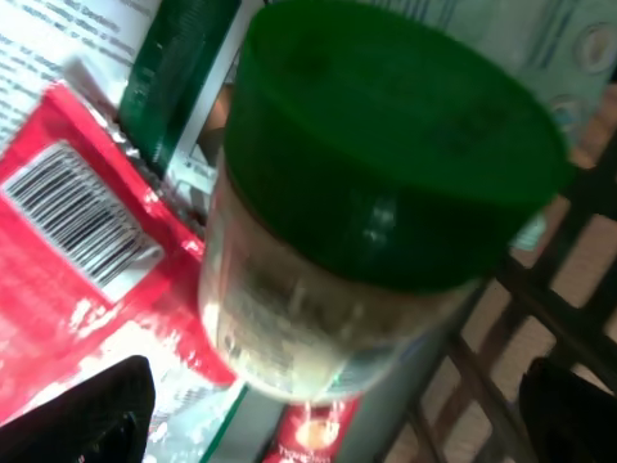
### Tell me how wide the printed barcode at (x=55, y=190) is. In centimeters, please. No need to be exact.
2 cm

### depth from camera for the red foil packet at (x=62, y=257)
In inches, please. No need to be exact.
5 in

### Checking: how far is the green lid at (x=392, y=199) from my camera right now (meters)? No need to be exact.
0.06 m

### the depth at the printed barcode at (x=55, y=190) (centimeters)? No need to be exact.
12 cm

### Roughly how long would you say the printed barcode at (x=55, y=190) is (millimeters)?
43 mm

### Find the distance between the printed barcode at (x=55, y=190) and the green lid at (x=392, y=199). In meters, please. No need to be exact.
0.10 m

